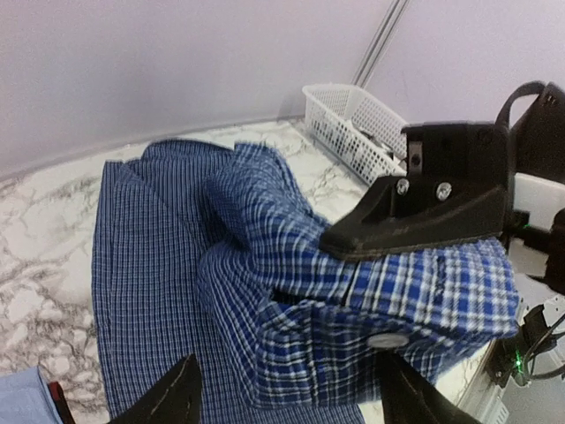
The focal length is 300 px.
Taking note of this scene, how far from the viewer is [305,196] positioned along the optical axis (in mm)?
567

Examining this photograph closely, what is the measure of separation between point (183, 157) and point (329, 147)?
1.128 feet

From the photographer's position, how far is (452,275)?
8.7cm

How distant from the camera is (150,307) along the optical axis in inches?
12.81

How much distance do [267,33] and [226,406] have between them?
2.073 ft

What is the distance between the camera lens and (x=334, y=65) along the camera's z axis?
2.350 feet

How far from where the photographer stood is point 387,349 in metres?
0.093

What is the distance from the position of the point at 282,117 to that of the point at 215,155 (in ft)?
0.936

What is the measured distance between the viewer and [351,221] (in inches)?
4.37

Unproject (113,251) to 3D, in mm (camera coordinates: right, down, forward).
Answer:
(-234, 45, 351)

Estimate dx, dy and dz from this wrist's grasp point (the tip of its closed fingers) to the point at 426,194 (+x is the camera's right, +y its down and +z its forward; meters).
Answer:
(0.063, -0.064, 0.033)

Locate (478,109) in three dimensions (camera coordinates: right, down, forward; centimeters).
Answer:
(46.8, -26.7, 59.5)

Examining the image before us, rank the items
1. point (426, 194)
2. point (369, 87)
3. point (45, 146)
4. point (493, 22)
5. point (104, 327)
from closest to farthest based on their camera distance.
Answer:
point (426, 194) → point (104, 327) → point (45, 146) → point (493, 22) → point (369, 87)

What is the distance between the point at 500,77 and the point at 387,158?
0.372 m

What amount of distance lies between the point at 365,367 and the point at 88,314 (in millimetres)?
344

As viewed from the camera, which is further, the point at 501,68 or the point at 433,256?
the point at 501,68

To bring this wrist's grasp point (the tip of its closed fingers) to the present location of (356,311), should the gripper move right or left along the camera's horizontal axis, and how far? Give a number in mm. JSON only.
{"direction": "right", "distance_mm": 19}

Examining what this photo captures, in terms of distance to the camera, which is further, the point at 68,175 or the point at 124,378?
the point at 68,175

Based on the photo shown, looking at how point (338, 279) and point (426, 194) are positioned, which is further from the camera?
point (426, 194)

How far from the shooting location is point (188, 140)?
539 millimetres

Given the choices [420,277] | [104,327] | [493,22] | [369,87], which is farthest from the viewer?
[369,87]

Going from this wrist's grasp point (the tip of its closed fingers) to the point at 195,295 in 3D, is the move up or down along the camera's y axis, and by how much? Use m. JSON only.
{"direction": "down", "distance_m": 0.044}

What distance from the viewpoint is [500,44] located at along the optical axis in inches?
19.41

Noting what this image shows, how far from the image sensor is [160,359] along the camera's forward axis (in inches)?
11.47

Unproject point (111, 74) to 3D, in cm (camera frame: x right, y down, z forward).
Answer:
(-29.6, -24.0, 40.0)

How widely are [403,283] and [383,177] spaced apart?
0.073 m

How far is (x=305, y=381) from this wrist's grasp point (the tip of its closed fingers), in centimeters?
1.5
